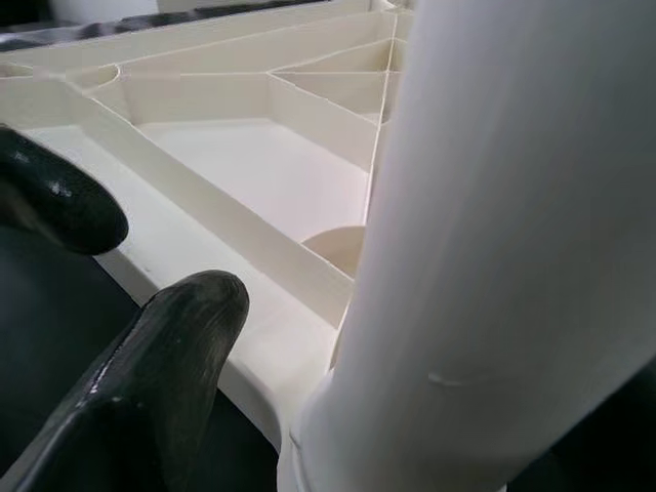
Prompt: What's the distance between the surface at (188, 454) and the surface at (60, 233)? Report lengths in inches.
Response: 2.9 inches

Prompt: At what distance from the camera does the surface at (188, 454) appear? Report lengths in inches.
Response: 2.5 inches

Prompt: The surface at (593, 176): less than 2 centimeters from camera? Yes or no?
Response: no

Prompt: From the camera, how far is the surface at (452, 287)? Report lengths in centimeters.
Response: 6.2 centimeters

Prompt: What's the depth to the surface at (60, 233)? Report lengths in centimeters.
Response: 10.8 centimeters

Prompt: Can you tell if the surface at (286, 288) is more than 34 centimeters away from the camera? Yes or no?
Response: no

